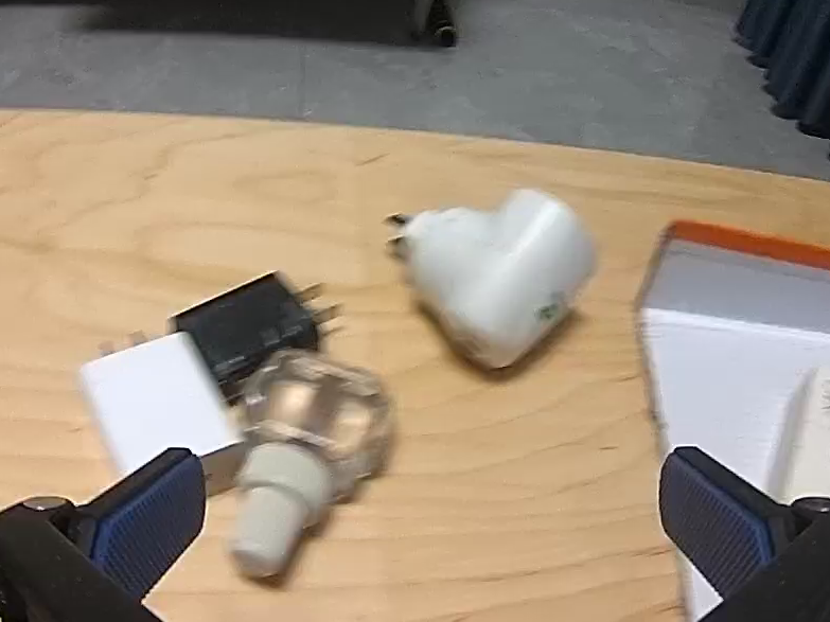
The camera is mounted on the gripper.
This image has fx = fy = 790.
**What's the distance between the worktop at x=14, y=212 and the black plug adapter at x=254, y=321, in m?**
0.142 meters

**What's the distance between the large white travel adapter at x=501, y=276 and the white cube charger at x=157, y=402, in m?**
0.126 meters

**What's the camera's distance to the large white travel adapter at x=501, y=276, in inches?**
11.0 inches

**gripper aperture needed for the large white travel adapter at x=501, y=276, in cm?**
6.6 centimeters

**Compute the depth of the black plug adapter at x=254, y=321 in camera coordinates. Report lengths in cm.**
27.4 centimeters

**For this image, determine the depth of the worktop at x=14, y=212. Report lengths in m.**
0.321 meters

